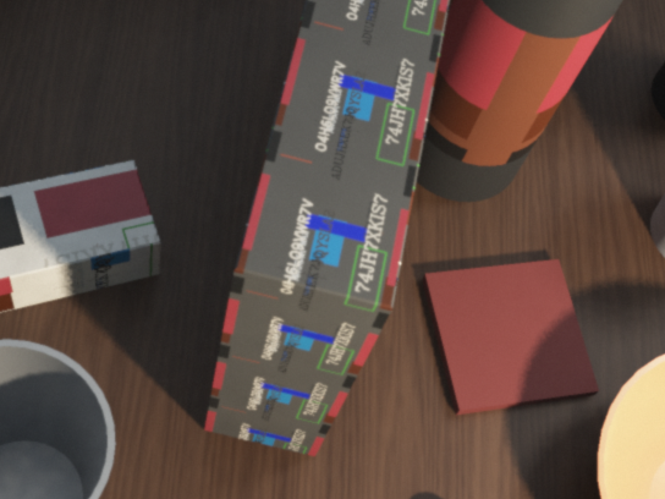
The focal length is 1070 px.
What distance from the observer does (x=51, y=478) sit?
1.665ft

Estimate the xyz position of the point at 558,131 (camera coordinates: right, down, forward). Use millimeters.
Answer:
(138, -72, 658)

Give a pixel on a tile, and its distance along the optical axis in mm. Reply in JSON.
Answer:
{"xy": [509, 336], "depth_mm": 579}

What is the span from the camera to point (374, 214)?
393 millimetres

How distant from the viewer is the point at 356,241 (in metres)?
0.386

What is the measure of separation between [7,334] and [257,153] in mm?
173

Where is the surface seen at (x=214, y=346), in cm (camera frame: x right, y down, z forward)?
(-6.1, 5.1, 55.7)

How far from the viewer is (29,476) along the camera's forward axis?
0.506 meters

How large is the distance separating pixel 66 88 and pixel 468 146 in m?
0.230

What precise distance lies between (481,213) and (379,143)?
225 millimetres

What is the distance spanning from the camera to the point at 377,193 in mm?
397

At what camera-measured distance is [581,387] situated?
573mm

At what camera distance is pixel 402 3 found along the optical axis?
1.447ft

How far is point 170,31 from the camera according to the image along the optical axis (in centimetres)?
64.4
